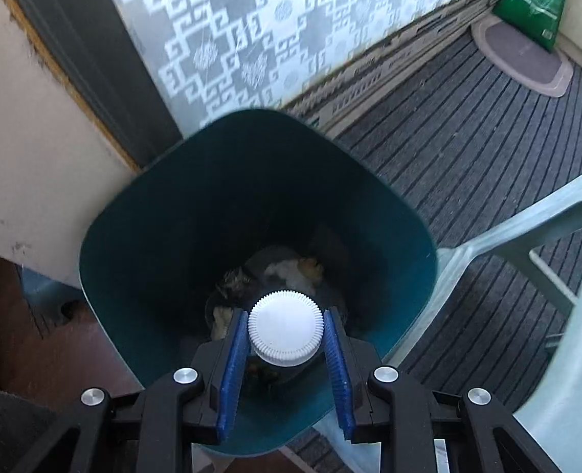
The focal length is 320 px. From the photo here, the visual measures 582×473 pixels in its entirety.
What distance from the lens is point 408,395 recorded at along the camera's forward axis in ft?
0.23

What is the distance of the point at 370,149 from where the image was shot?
56.6 centimetres

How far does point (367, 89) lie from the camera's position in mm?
548

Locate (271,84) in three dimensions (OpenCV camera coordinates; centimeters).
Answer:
(-2.5, -20.0, 37.9)

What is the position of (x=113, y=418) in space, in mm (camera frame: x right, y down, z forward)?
(-46, 48, 63)

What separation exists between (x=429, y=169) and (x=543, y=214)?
0.37 meters

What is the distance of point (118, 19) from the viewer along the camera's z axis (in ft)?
0.56

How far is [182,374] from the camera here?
78 mm

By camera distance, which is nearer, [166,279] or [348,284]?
[166,279]

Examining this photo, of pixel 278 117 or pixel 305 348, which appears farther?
pixel 278 117

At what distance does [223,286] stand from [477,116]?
64.6cm

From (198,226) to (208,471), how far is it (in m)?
0.47

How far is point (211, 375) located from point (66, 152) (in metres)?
0.20

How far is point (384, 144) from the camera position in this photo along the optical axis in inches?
22.40

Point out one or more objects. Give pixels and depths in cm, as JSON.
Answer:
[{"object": "white ribbed lid", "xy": [285, 324], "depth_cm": 11.9}, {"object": "dark teal bin", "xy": [163, 248], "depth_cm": 31.1}]

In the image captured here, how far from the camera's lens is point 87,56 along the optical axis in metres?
0.17

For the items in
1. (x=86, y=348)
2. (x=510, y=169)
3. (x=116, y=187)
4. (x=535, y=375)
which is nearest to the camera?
(x=116, y=187)

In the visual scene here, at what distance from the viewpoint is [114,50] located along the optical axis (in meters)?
0.18
